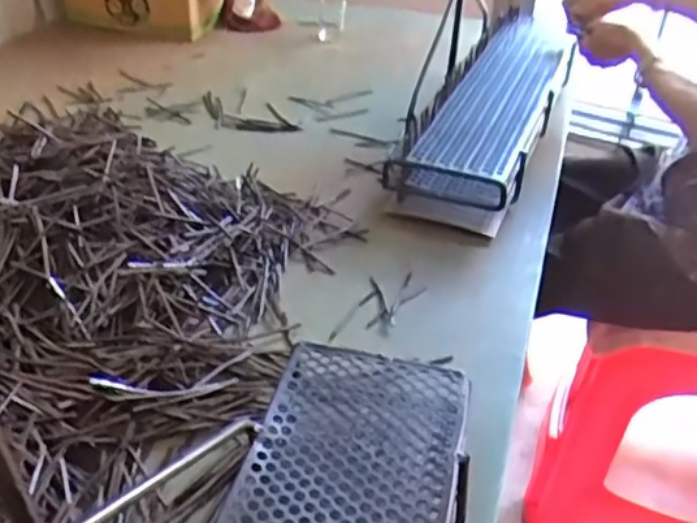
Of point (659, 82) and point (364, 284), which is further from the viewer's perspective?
point (659, 82)

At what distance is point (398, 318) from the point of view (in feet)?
2.600

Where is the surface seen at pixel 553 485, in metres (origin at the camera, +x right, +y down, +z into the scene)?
(0.337, 0.370, 1.256)

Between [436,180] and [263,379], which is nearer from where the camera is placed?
[263,379]

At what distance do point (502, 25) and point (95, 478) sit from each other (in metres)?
1.087

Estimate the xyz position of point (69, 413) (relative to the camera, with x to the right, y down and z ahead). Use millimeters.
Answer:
(-236, 128, 618)

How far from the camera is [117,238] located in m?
0.789

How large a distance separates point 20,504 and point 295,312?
53.3 cm

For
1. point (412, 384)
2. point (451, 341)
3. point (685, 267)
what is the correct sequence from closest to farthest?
point (412, 384) → point (451, 341) → point (685, 267)

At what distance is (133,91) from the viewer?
4.138ft

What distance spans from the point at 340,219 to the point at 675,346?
1.630 ft

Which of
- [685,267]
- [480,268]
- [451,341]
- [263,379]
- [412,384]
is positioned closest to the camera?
[412,384]

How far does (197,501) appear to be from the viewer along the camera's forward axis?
58.0cm

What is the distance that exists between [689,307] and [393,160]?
444mm

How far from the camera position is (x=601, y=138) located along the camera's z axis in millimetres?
2686

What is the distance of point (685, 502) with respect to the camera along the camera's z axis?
1.459 m

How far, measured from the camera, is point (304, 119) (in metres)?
1.260

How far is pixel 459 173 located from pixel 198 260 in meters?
0.336

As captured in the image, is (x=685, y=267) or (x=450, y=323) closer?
(x=450, y=323)

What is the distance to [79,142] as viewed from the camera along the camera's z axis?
0.871m

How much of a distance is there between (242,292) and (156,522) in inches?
11.45

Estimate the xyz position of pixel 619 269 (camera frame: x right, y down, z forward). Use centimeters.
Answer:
(36.9, 1.1, 103.8)

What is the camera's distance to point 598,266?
1047 mm
